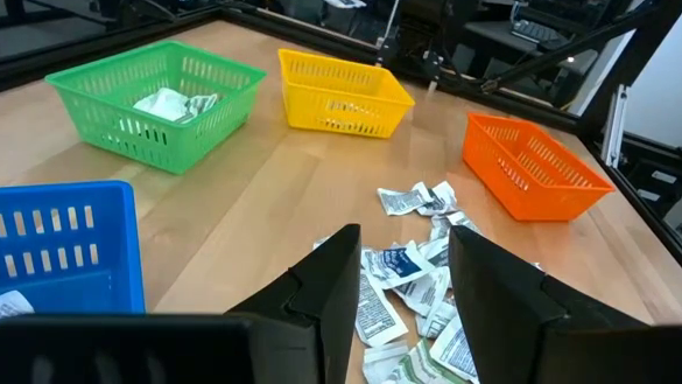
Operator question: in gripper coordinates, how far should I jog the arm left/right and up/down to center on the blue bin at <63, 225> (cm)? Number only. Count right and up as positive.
(-17.4, -3.8)

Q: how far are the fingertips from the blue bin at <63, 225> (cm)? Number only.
19.7

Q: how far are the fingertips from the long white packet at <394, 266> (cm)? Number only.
17.6

